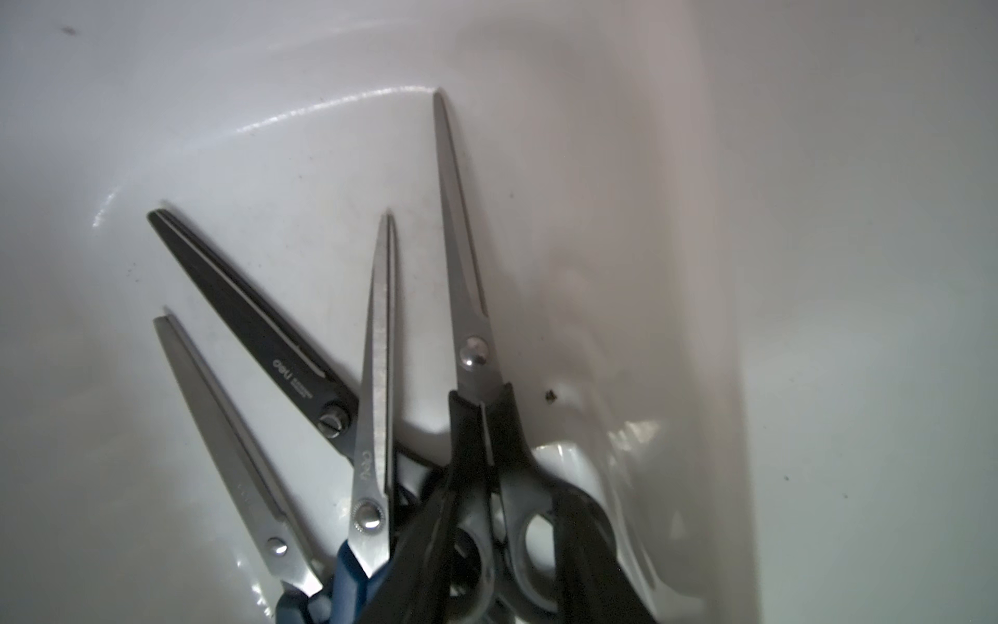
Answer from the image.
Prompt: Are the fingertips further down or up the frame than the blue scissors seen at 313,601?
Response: up

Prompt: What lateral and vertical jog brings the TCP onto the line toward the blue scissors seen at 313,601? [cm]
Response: 6.1 cm left, 4.4 cm down

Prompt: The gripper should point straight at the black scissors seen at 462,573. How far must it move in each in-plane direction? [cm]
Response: 1.0 cm left, 1.7 cm down

